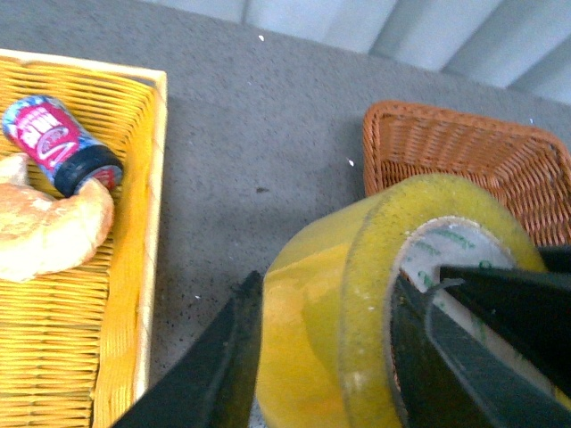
### Report the depth value at the tape near [313, 302]. (in meters) No need to be exact. Leave out the unit.
0.10

### I'd like the distance from the camera to the surface at [122, 123]. (in meters) No need to be exact. Leave out the unit.
0.31

### Estimate how far from the lens the surface at [528, 99] is. (in meters) No need to be exact. Leave out the unit.
0.50

### Which is the more distant of the surface at [397, 382] and the surface at [210, 386]?
surface at [397, 382]

### Distance from the tape near [313, 302] to the surface at [528, 99]? (in meters) No need to be exact. Leave out the unit.
0.55

### Tell me how far into the scene the surface at [490, 101] sits, measured from the camera. (in meters) No need to be exact. Leave out the unit.
0.49

### What's the spatial distance between the surface at [397, 382] and the surface at [422, 57]? (in meters) No need to be exact. Leave out the unit.
0.43

